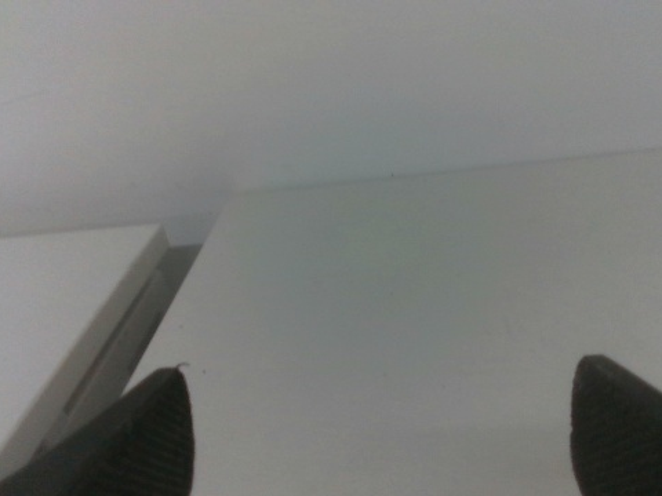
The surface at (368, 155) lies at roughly 62.7 centimeters from the camera.
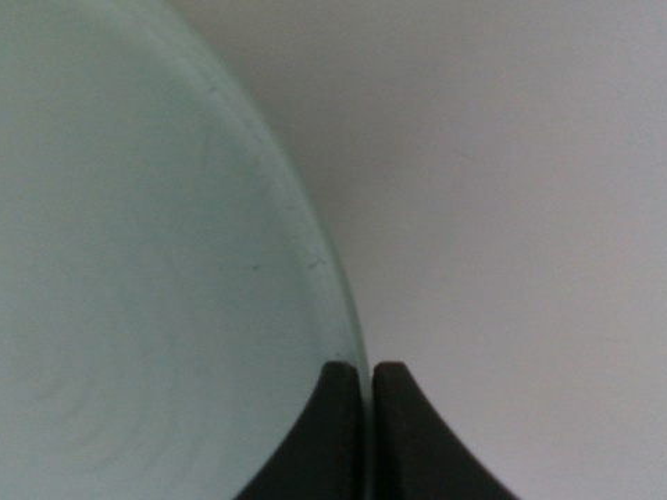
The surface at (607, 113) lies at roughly 14.1 centimeters from the camera.
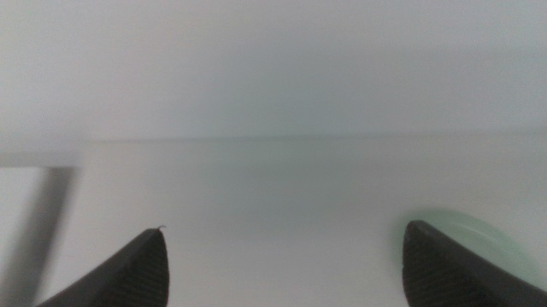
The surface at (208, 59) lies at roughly 58.9 centimeters from the camera.
